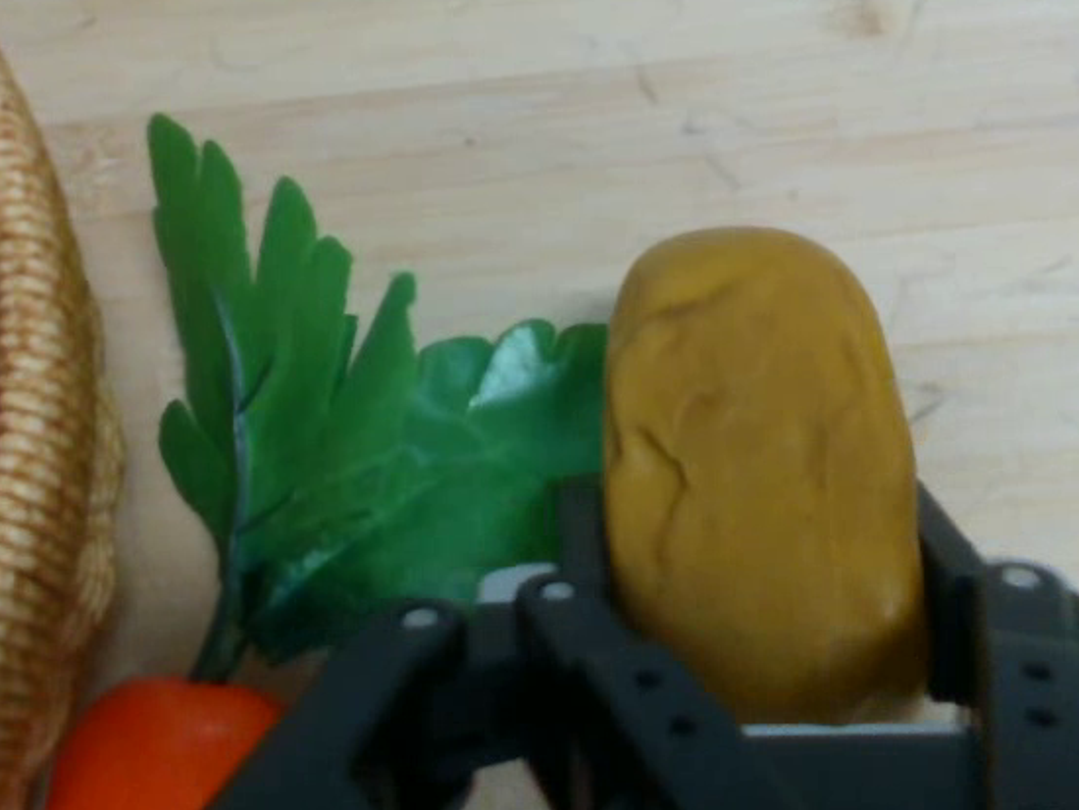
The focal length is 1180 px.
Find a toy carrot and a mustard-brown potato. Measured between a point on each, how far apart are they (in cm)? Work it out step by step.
Toy carrot: pixel (138, 785), depth ≈ 17.8 cm
Mustard-brown potato: pixel (754, 450), depth ≈ 16.4 cm
Gap in the image plane ≈ 10.3 cm
Depth gap = 17.8 − 16.4 = 1.4 cm
Straight-line distance = √(gap in the image plane² + depth gap²) = √(10.3² + 1.4²) = 10.4 cm
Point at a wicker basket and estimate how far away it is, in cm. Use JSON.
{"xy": [38, 432], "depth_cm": 15.7}
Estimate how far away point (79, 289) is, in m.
0.174
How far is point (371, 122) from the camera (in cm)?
26.0
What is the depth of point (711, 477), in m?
0.164
